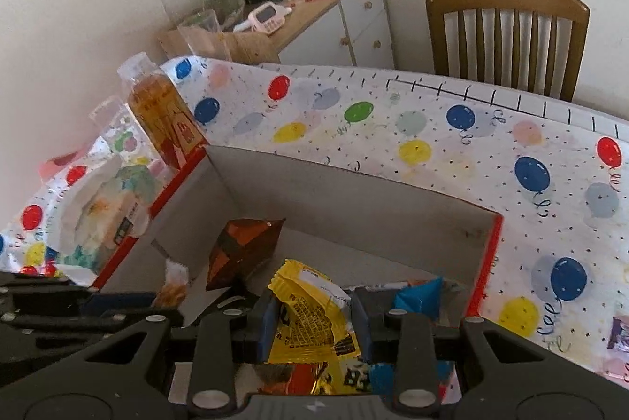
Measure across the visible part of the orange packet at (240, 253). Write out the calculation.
Physical size ≈ 4.7 cm
Endpoints: (215, 243), (265, 263)
Apparent size = sqrt((265 - 215)^2 + (263 - 243)^2) = 54 px
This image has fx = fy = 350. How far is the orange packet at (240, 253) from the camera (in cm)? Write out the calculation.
Depth = focal length * physical size / apparent size = 350 * 4.7 / 54 = 30.5 cm
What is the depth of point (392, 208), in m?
0.256
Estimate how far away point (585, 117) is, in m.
0.354
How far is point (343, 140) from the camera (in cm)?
43.6
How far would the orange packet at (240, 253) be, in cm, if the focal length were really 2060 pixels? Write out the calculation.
Depth = focal length * physical size / apparent size = 2060 * 4.7 / 54 = 179.3 cm
